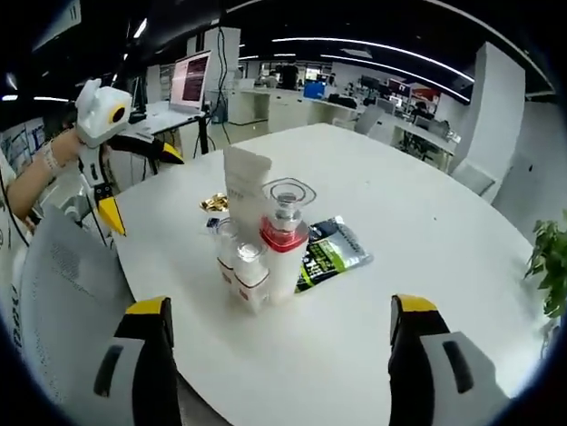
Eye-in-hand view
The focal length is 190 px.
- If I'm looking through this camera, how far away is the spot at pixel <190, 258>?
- 28.0cm
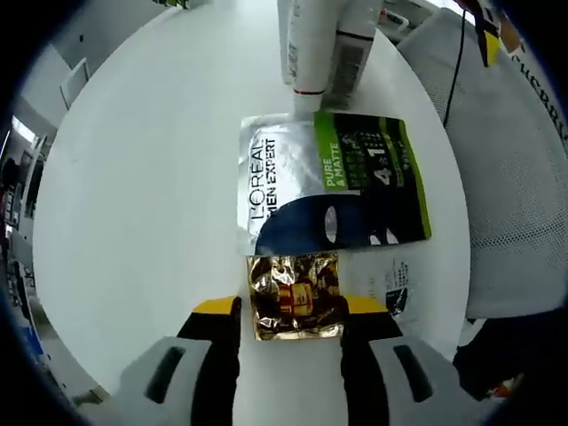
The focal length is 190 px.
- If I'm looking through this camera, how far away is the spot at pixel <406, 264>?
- 12.3cm
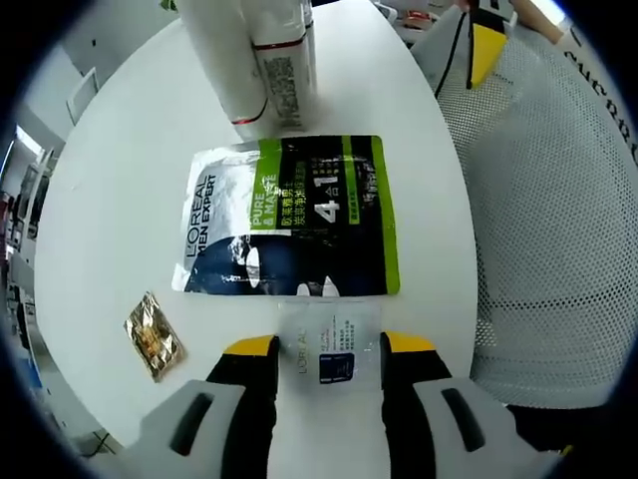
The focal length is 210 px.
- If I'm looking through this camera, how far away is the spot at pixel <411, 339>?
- 8.7cm
